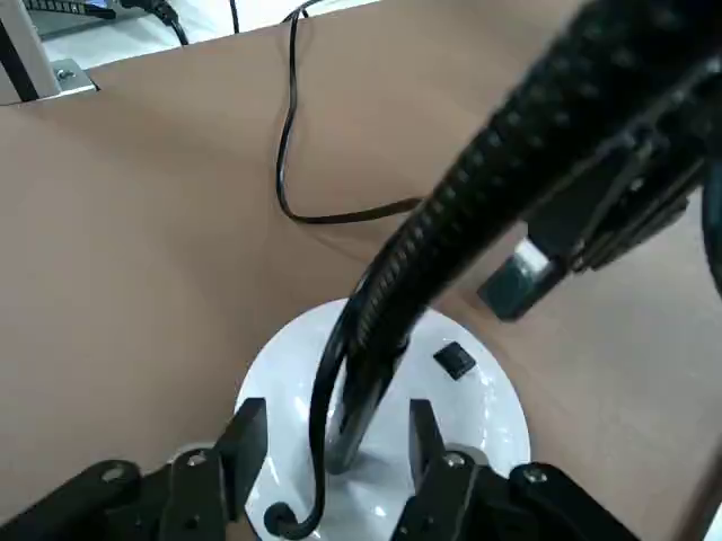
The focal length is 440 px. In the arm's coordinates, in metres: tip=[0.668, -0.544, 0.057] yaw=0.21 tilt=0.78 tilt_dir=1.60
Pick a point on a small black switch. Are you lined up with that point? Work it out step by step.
Small black switch: at (456, 362)
Where the gripper would land if lowered straight down: (325, 458)
Offset right in the picture ≈ 0.062 m
Offset up in the picture ≈ 0.044 m
Picture right, in the arm's axes = (cos(yaw), sin(yaw)) = (cos(0.21), sin(0.21)) = (0.978, 0.208)
Picture up, in the arm's axes = (-sin(yaw), cos(yaw)) = (-0.208, 0.978)
Move = offset right * picture right + offset up * picture up = 0.062 * (0.978, 0.208) + 0.044 * (-0.208, 0.978) = (0.051, 0.056) m
Goal = tip + move = (0.668, -0.544) + (0.051, 0.056) = (0.719, -0.488) m
Distance to move = sqrt(0.051^2 + 0.056^2) = 0.076 m
Lined up (within 0.02 m)? 0.076 >= 0.02, so no
